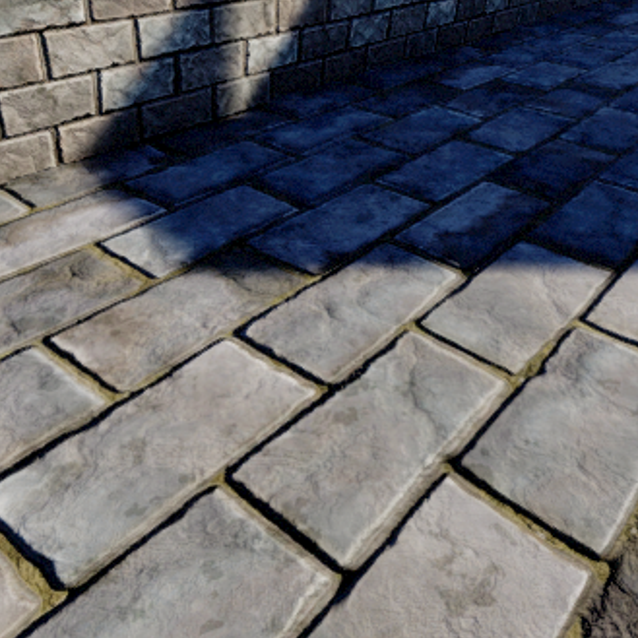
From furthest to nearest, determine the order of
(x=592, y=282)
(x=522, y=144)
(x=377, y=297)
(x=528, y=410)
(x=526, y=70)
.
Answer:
1. (x=526, y=70)
2. (x=522, y=144)
3. (x=592, y=282)
4. (x=377, y=297)
5. (x=528, y=410)

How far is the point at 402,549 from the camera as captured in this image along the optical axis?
1.02m

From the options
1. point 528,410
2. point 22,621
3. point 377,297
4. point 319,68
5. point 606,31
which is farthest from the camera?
point 606,31

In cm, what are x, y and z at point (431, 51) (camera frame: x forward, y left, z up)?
(384, -66, 163)

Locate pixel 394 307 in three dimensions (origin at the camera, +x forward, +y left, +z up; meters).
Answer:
(1.56, -0.18, 0.03)

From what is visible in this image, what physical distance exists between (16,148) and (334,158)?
3.66 feet

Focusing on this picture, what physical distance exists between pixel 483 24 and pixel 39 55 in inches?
128

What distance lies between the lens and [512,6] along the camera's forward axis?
4.47 m

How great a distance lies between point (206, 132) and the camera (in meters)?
2.52

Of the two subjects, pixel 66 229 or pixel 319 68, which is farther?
pixel 319 68

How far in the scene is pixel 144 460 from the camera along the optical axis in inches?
43.4

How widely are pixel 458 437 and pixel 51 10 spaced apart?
5.74 ft

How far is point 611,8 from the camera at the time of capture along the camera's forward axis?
558 cm

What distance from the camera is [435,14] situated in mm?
3699

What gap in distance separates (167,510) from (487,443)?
2.01 ft

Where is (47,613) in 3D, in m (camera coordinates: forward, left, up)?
(0.86, 0.39, -0.42)

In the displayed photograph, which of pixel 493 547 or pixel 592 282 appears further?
pixel 592 282

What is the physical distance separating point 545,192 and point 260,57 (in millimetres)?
1332

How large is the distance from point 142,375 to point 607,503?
0.92 metres

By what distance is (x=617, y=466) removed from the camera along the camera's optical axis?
1.20 metres

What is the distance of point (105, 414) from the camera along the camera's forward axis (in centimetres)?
119

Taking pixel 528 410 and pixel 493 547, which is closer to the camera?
pixel 493 547

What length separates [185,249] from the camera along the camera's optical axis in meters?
1.72
